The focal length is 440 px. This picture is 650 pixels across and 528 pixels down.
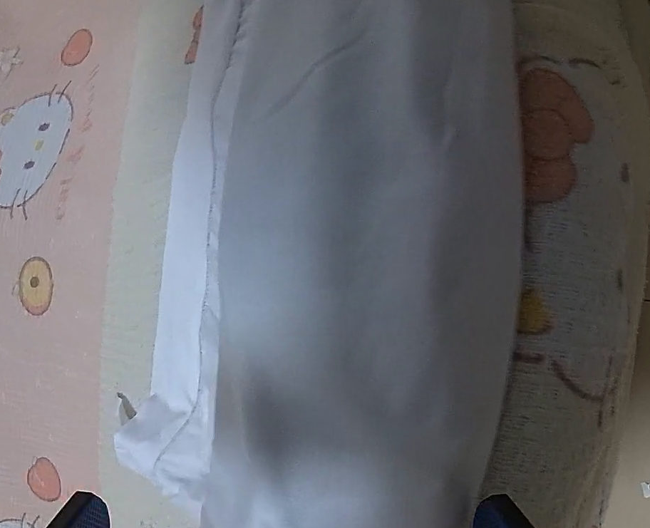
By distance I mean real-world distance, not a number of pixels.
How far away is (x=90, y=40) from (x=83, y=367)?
410 millimetres

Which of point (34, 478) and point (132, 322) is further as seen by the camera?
point (34, 478)

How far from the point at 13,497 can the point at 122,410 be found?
277mm

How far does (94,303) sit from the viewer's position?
0.36 meters

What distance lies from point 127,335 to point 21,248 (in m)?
0.21

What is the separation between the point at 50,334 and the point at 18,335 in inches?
2.11

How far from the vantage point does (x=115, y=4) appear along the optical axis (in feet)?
1.45

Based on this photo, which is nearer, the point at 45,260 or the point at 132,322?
the point at 132,322

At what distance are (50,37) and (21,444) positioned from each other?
52.8cm

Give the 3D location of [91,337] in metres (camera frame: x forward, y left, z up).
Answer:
(0.364, 0.217, -0.061)

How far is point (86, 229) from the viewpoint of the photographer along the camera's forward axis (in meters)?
0.38

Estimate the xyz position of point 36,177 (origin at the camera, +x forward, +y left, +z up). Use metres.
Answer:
(0.418, 0.320, 0.116)

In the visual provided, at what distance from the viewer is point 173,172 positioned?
280 mm

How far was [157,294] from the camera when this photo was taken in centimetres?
28.4

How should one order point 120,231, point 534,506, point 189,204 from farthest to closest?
point 120,231 > point 189,204 > point 534,506

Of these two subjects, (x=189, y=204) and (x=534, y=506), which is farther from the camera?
(x=189, y=204)

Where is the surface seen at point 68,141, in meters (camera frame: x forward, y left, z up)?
(0.433, 0.286, 0.157)

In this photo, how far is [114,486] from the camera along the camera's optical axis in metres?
0.33

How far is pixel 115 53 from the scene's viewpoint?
42.3 centimetres

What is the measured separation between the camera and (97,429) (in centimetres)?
36.5

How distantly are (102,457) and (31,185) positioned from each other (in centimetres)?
31.4

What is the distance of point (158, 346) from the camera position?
0.903 ft

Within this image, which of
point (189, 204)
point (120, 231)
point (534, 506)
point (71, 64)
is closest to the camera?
point (534, 506)
